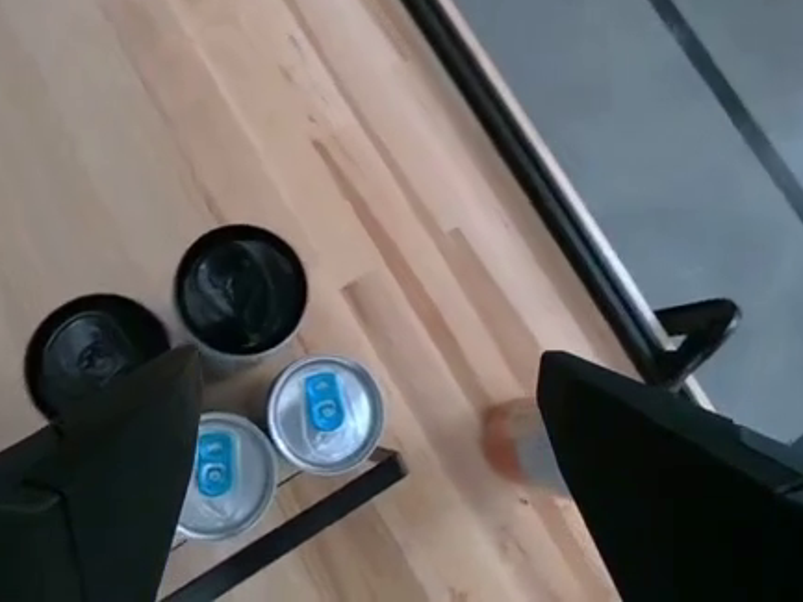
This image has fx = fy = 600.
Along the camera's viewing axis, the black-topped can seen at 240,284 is 9.7 inches out.
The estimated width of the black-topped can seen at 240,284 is 2.1 inches.
